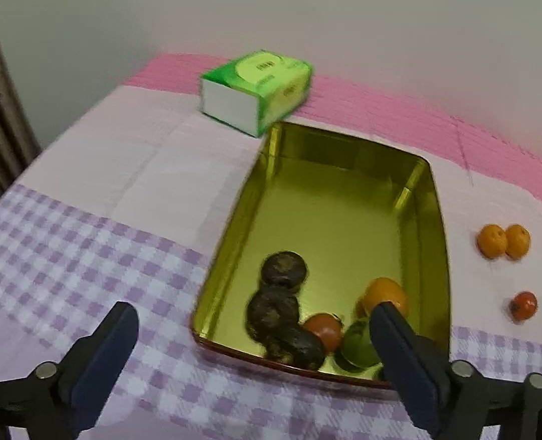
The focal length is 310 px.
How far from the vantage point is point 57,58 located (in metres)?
0.597

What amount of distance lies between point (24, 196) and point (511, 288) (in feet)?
1.884

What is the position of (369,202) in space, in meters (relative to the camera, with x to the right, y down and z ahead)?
(0.105, -0.018, 0.318)

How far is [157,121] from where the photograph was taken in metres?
0.384

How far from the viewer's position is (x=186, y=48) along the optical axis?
0.527 m

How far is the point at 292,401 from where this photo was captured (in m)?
0.192

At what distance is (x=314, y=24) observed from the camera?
43.4 centimetres

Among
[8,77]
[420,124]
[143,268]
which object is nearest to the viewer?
[143,268]

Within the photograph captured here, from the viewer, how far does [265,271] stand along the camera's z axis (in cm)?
23.6

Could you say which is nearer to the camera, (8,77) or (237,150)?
(237,150)

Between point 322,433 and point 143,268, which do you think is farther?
point 143,268

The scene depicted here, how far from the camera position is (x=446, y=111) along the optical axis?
466mm

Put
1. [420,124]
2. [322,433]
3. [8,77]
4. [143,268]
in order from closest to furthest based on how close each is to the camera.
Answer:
1. [322,433]
2. [143,268]
3. [420,124]
4. [8,77]

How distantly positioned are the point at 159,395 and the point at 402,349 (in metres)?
0.180

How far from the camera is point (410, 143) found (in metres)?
0.403

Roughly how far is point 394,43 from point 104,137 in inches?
18.31

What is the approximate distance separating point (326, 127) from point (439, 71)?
0.797 feet

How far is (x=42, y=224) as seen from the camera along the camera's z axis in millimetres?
264

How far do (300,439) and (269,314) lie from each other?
0.095m

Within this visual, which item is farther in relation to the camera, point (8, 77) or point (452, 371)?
point (8, 77)

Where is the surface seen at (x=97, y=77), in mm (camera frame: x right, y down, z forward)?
(-430, -359, 626)

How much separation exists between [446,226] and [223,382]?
0.279m

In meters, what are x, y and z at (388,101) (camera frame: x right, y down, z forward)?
(0.201, -0.200, 0.470)
